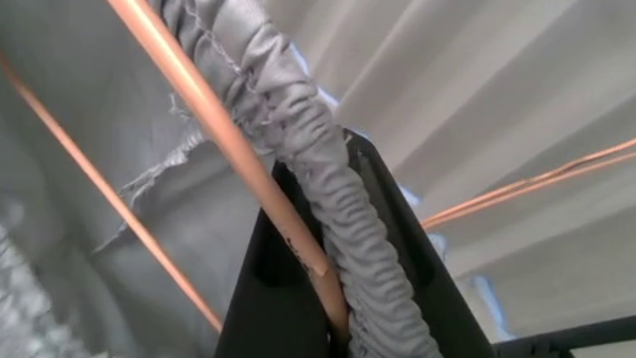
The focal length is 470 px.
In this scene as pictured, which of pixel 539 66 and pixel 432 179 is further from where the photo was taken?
pixel 432 179

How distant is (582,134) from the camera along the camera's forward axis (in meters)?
1.019

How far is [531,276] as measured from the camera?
1309 mm

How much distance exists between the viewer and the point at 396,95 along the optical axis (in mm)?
1357

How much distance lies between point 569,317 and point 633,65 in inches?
26.56

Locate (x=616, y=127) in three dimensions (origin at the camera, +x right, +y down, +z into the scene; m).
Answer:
(0.601, -0.106, 0.968)

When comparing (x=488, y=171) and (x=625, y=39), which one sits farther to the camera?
(x=488, y=171)

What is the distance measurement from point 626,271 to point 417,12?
2.528 feet

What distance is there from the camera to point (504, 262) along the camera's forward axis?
1.298 meters

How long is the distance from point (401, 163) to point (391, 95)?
21.3cm

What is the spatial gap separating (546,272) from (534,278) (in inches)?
1.79

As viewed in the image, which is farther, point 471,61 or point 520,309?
point 520,309

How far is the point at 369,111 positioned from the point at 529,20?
54.0cm

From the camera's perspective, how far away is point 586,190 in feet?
3.512

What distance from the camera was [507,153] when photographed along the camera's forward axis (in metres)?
1.176

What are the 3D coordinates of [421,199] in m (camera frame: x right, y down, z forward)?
(0.319, 0.060, 1.472)

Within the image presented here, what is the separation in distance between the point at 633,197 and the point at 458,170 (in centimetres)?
42.6

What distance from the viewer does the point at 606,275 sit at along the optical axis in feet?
3.740

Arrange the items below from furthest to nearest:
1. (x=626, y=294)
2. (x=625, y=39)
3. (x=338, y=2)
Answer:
(x=338, y=2) → (x=626, y=294) → (x=625, y=39)

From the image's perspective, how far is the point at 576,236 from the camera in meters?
1.123

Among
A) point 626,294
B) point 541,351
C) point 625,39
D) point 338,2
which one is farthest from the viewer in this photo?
point 338,2

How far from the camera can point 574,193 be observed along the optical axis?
3.585ft

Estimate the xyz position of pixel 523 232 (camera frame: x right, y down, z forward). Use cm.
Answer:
(51.4, 13.1, 120.9)
